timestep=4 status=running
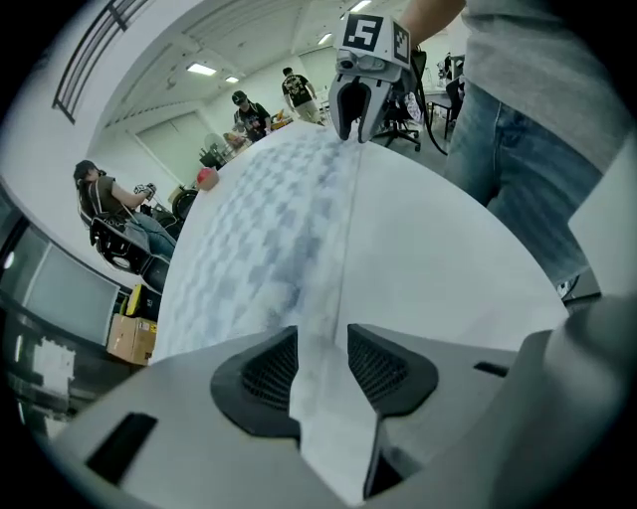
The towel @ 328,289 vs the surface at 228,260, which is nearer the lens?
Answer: the towel @ 328,289
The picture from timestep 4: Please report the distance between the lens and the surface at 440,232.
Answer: 0.121 m
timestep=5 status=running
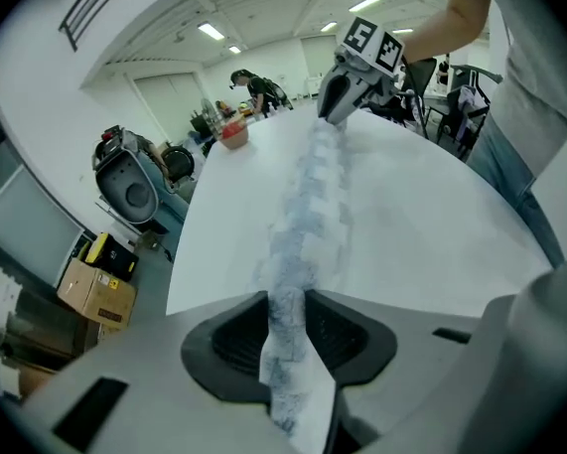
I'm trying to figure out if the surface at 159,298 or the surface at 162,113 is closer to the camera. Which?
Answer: the surface at 159,298
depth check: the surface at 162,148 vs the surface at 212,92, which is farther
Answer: the surface at 212,92
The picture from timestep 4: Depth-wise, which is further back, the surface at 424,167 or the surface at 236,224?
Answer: the surface at 236,224
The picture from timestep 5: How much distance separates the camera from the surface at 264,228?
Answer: 0.210 m
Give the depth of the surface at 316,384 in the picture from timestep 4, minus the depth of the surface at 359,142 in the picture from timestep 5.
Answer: -0.174 m
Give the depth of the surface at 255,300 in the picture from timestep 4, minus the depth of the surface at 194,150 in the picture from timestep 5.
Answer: -2.444 m
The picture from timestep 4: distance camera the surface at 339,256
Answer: 0.147 m
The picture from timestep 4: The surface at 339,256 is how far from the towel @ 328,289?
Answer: 0.034 m
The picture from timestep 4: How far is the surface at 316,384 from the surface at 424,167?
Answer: 0.277 m
